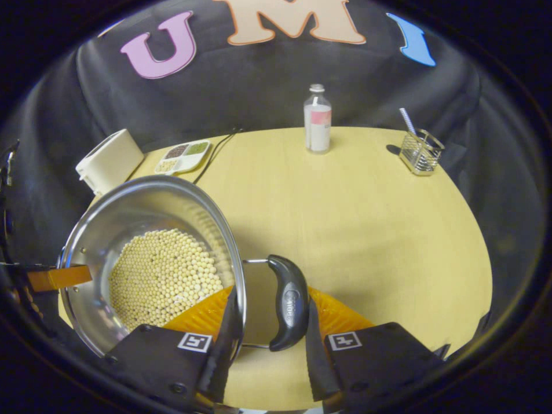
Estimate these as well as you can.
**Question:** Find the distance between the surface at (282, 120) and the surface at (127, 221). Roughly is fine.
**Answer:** 539 millimeters

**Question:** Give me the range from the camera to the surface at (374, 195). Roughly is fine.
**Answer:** 343 millimeters

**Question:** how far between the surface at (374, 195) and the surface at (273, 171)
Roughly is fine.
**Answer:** 228 millimeters

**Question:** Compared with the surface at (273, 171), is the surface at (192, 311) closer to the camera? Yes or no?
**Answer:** yes

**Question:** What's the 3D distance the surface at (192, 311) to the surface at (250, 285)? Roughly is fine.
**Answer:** 169 millimeters

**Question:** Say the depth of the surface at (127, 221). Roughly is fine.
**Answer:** 199 millimeters

